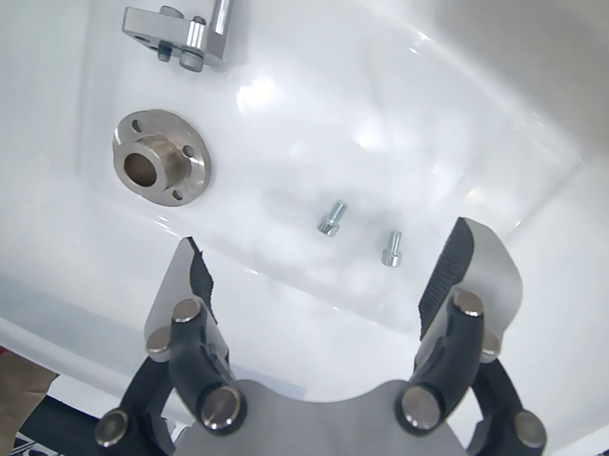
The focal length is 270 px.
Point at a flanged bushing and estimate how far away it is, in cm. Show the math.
Position in the image: (161, 156)
Opposite edges: (113, 158), (209, 158)
Size in pixels = 209 − 113 = 96 px
Real size ≈ 5.0 cm
Distance = focal length × real size / size in pixels = 270 × 5.0 / 96 = 14.1 cm
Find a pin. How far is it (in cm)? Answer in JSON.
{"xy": [186, 34], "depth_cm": 11.4}
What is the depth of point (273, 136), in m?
0.159
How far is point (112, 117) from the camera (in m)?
0.157
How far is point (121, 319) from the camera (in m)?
0.243
